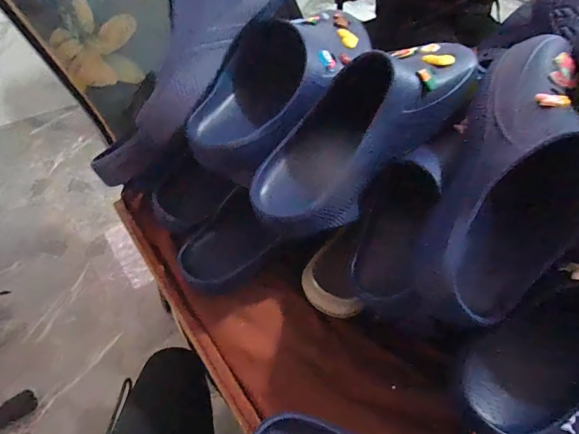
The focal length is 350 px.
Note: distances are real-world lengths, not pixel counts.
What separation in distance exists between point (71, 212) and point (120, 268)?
0.406 meters

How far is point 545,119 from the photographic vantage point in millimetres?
297

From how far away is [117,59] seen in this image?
1.669 feet

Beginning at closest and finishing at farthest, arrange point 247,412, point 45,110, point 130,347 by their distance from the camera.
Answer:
point 247,412 < point 130,347 < point 45,110

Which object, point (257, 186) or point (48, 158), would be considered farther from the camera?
point (48, 158)

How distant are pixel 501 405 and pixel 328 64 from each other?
395 millimetres

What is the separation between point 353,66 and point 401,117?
6.8cm

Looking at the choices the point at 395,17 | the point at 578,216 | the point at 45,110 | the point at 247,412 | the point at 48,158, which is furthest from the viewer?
the point at 45,110

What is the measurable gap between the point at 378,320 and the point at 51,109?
71.58 inches

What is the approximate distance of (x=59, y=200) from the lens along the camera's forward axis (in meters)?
1.310

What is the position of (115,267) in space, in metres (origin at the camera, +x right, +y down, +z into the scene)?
(-0.535, 0.155, 1.085)

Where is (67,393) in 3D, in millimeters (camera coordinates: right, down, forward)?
(-571, 455, 908)

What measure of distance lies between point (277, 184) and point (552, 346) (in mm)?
313

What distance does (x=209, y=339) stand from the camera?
42.4 centimetres

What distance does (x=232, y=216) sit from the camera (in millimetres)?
471

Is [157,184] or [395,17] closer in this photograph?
[157,184]

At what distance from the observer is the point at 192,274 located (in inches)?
17.95

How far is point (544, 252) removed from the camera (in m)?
0.312

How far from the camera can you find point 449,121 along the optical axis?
39.3 centimetres

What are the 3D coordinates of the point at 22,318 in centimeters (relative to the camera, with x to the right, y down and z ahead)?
(-76.5, 29.2, 101.2)

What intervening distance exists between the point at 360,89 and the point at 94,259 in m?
1.079

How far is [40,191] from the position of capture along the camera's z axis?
1337 mm

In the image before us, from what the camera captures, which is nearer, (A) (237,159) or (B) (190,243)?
(A) (237,159)
